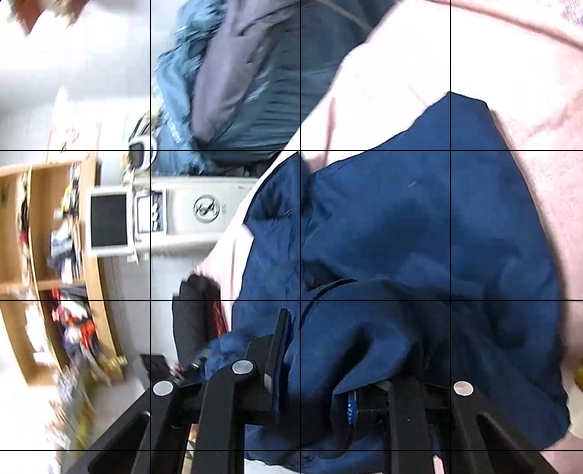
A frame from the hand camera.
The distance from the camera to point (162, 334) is 67.1 in.
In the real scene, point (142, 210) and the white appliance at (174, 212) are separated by 7.1 in, point to point.
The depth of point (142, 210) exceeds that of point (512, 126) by 42.4 in.
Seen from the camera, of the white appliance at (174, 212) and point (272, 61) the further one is the white appliance at (174, 212).
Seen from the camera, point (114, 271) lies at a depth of 61.6 in.
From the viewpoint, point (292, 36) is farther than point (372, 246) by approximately 12.3 in.
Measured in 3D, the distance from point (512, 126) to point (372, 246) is 6.0 in.
